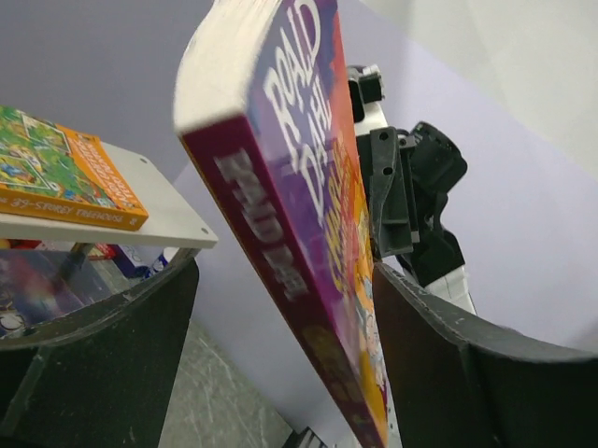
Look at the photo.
<question>Does pixel (211,133) fall at a range of less than 0.08 m from the camera?</question>
<answer>Yes</answer>
<question>So how far away from us is pixel (104,360) in this picture in metres?</question>
<answer>Approx. 0.079 m</answer>
<question>Am I right that pixel (37,109) is closer to the camera than pixel (523,20), or not?</question>
<answer>Yes</answer>
<question>Compute the depth of pixel (209,116) in camera coordinates. I need it in metres.</question>
<answer>Approx. 0.061 m</answer>
<question>What's the camera depth reading for pixel (45,406) in metres?</question>
<answer>Approx. 0.062 m</answer>
